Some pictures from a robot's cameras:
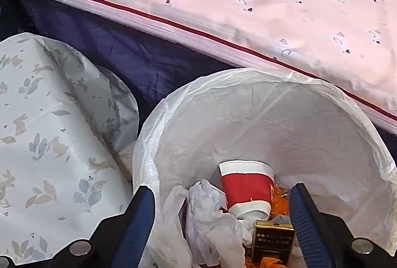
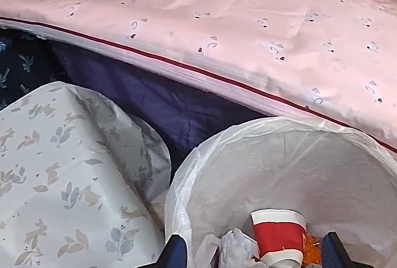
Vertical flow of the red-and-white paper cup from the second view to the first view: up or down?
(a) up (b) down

a

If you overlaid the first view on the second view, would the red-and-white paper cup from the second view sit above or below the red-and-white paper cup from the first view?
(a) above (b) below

b

